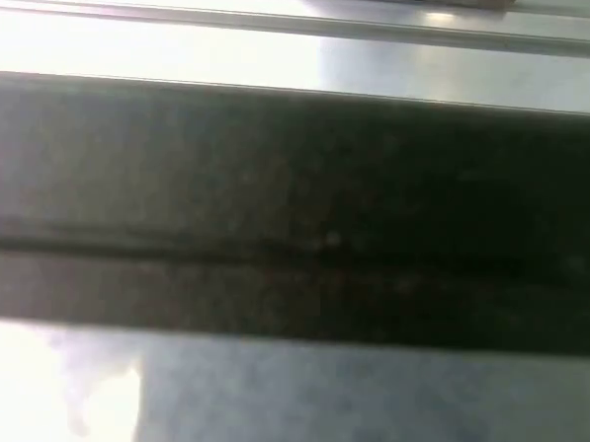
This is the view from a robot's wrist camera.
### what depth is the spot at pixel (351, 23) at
0.205 m

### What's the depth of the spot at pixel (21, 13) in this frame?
0.198 m

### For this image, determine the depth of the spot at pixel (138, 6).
0.201 m

